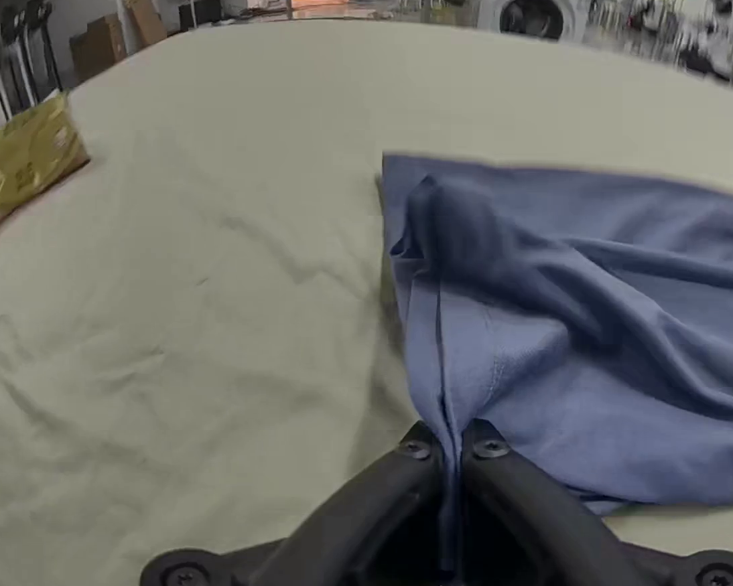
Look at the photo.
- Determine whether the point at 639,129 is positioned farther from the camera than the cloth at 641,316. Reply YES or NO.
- YES
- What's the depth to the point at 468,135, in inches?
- 12.7 inches from the camera.
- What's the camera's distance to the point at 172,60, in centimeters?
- The depth is 61.0 centimeters.
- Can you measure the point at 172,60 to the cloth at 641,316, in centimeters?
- It's about 84.2 centimeters.
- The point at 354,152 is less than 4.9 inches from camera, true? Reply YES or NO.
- NO
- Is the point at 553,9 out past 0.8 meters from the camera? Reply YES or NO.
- YES
